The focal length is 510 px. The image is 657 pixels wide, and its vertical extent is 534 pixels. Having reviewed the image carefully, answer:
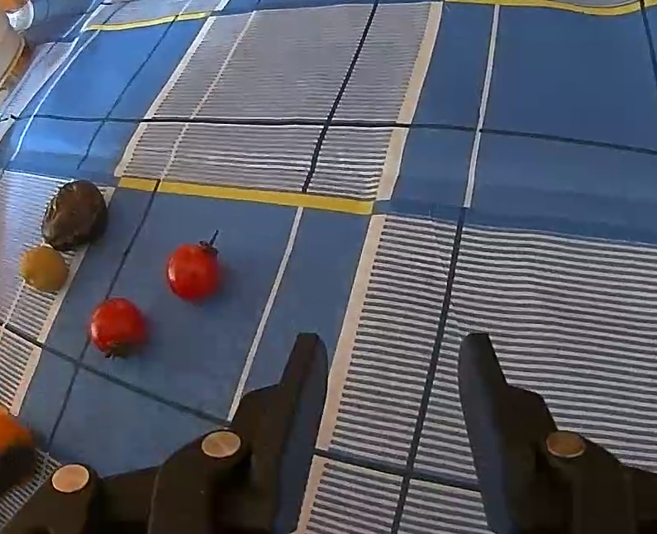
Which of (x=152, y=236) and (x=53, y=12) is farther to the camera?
(x=53, y=12)

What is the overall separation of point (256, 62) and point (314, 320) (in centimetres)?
18.0

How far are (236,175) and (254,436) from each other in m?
0.196

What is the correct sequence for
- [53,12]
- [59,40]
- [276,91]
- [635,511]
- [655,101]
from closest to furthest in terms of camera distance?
[635,511], [655,101], [276,91], [59,40], [53,12]

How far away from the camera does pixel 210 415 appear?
0.679 ft

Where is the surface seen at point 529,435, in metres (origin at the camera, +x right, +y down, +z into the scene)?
(0.035, 0.031, 0.082)

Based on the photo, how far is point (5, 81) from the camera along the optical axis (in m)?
0.405

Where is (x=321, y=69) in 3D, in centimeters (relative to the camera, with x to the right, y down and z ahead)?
(-0.6, -11.4, 28.0)

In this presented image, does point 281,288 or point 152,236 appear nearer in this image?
point 281,288

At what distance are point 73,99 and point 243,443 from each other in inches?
14.22

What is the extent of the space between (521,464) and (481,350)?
0.036 meters

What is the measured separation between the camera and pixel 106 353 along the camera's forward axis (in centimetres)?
22.5

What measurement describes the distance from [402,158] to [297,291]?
7.9 cm

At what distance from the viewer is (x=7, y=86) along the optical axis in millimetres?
407

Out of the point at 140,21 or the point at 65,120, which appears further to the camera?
the point at 140,21

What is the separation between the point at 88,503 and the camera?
2.70 inches

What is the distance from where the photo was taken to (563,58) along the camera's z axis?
0.763ft

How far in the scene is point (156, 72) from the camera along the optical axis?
33.2 cm

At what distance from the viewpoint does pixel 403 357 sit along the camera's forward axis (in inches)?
7.60

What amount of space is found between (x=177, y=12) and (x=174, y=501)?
0.397 metres

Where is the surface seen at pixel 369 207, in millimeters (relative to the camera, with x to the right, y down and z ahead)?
(19, -27, 228)

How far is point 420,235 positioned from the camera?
21.4cm

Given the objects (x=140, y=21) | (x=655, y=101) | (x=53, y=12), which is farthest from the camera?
(x=53, y=12)
